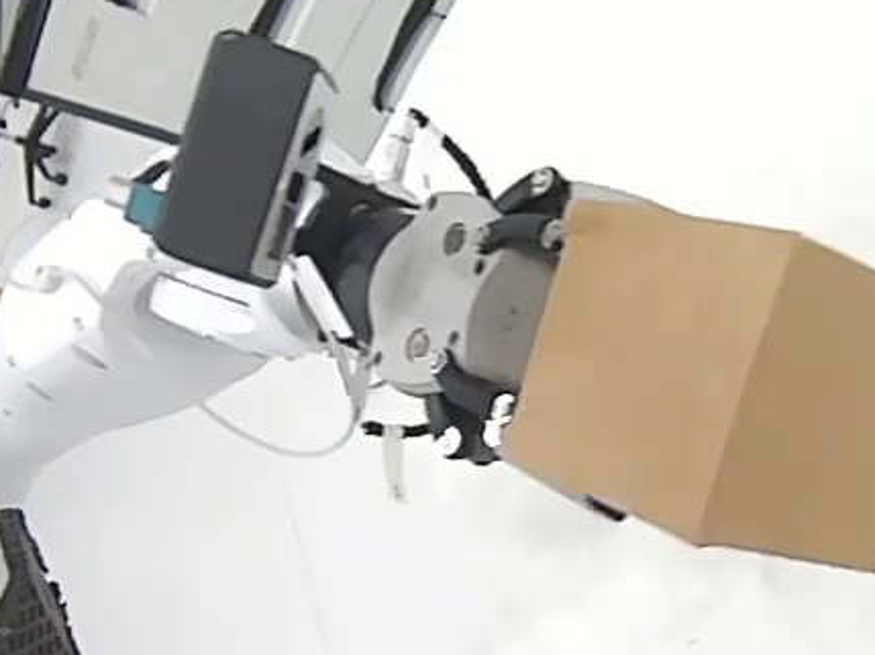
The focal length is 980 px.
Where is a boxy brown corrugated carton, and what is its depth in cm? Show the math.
Pixel: (725, 384)
Endpoints: (687, 539), (774, 231)
Apparent size = √((774 − 687)² + (539 − 231)²) = 320 px
Actual size ≈ 7.9 cm
Distance from the camera = focal length × actual size / apparent size = 980 × 7.9 / 320 = 24.2 cm
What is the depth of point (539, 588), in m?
0.55
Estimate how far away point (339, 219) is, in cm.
37.1
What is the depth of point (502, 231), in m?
0.32
